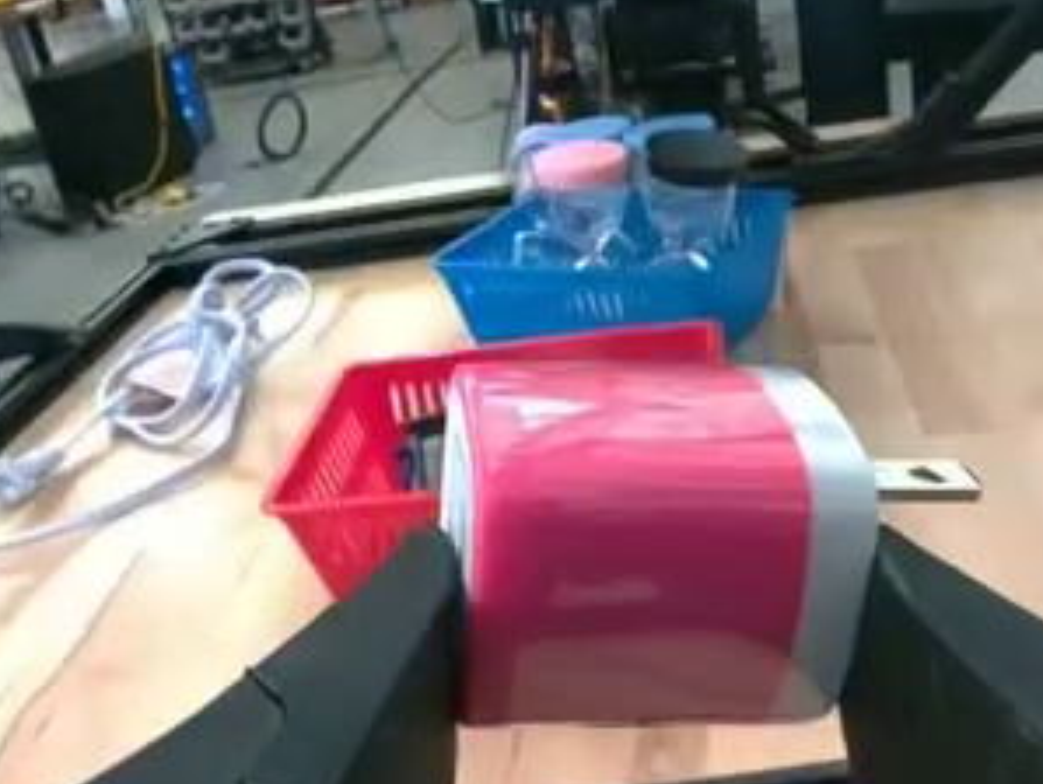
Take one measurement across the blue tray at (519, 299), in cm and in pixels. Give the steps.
Physical size: about 16.7 cm
Edge pixels: (435, 267), (778, 267)
Apparent size = 778 - 435 = 343 px
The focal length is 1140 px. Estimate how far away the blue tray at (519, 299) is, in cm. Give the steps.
Depth = focal length * physical size / apparent size = 1140 * 16.7 / 343 = 55.5 cm
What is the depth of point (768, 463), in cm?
9.4
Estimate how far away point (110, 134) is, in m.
4.32
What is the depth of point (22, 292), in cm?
379.7
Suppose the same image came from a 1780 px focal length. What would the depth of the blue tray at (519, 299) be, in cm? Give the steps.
Depth = focal length * physical size / apparent size = 1780 * 16.7 / 343 = 86.7 cm
